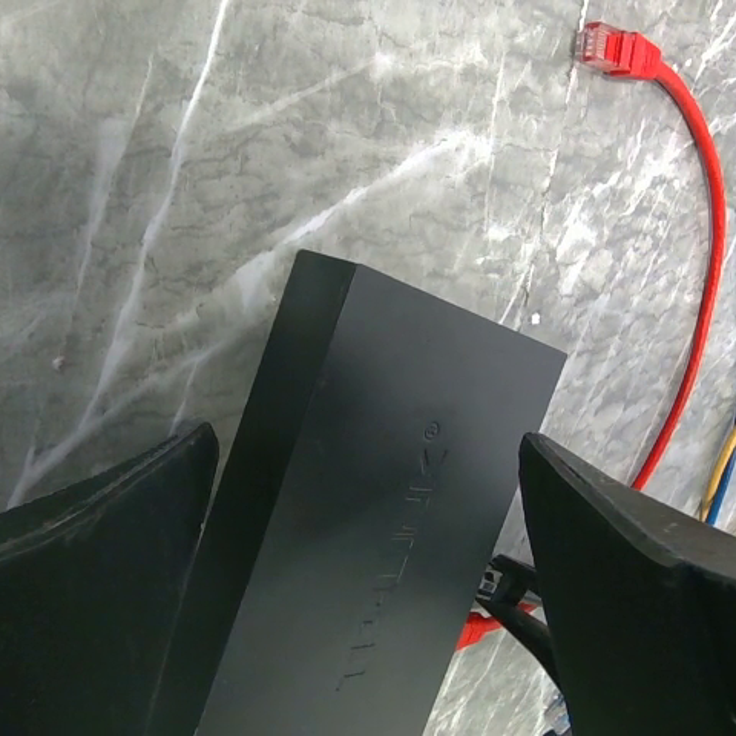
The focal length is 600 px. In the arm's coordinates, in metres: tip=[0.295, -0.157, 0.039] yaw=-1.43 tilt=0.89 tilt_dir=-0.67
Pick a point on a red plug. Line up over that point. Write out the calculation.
Red plug: pixel (626, 54)
Where the gripper would land: (356, 439)
Error right in the picture: about 0.126 m
Error up in the picture: about 0.104 m
Picture right, in the arm's axes = (cos(yaw), sin(yaw)) = (cos(-1.43), sin(-1.43)) = (0.140, -0.990)
Picture up, in the arm's axes = (-sin(yaw), cos(yaw)) = (0.990, 0.140)
Move = error right * picture right + error up * picture up = 0.126 * (0.140, -0.990) + 0.104 * (0.990, 0.140) = (0.121, -0.110) m
Target = tip + move = (0.295, -0.157) + (0.121, -0.110) = (0.416, -0.267) m
Distance to move = sqrt(0.121^2 + (-0.110)^2) = 0.164 m
Lined up already (within 0.02 m)? 0.164 >= 0.02, so no
